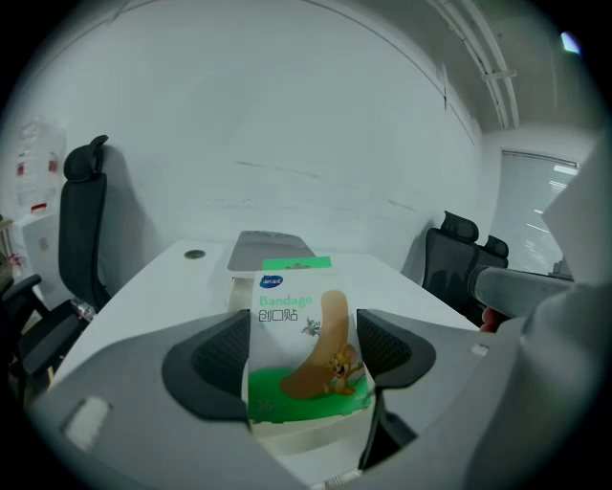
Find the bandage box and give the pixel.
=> (301, 353)
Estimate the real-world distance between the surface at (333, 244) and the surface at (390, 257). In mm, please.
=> about 447mm
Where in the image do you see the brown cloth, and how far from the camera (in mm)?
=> brown cloth not found
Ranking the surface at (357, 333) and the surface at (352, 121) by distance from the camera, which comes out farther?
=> the surface at (352, 121)
